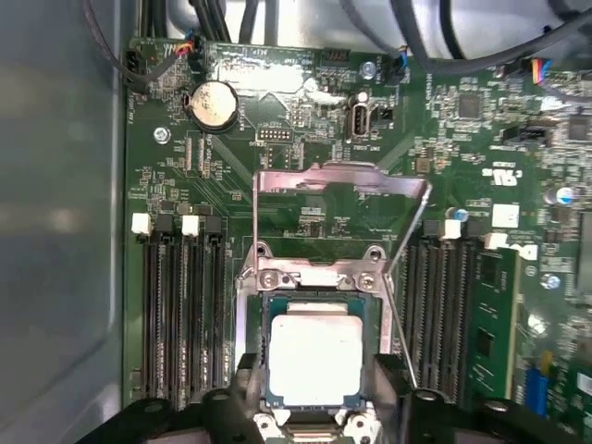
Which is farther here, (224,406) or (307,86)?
(307,86)

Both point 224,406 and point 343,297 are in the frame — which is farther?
point 343,297

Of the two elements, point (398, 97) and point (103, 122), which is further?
point (398, 97)

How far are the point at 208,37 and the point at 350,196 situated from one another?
0.105m

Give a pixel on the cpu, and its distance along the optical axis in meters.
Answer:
(314,355), 0.174 meters

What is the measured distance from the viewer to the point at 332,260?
7.11 inches

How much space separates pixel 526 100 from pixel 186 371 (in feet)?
0.711

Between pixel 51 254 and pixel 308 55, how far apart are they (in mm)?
137

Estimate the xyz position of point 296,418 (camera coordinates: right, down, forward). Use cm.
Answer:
(0.1, 9.5, 18.0)

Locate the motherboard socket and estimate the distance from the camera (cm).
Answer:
(314, 276), 17.5 cm

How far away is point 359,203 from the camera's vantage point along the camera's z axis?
180 millimetres

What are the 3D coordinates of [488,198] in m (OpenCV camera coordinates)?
(0.099, -0.015, 0.185)

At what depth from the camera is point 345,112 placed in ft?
0.583

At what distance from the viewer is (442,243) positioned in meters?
0.177

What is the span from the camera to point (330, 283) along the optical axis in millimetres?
175

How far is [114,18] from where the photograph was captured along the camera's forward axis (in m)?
0.158

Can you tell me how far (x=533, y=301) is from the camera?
190mm

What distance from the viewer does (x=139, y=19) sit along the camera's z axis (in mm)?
178

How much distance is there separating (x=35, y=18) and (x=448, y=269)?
188 millimetres
